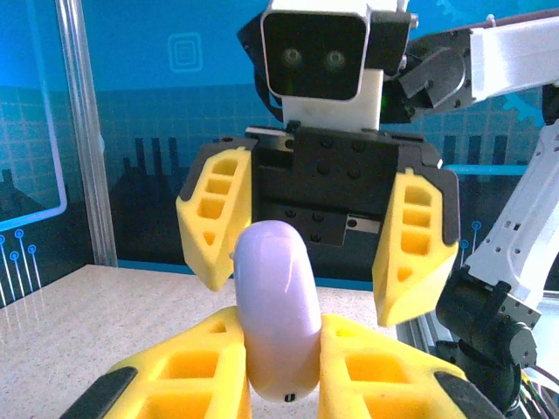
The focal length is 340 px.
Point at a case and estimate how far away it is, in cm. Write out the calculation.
Pixel: (275, 314)
Edge pixels: (263, 222), (294, 399)
Size in the image = sqrt((294 - 263)**2 + (399 - 222)**2) = 180 px
Real size ~ 4.4 cm
Depth = focal length * real size / size in the image = 340 * 4.4 / 180 = 8.3 cm
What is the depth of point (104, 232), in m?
0.836
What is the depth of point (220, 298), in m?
0.647
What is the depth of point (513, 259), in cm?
33.9
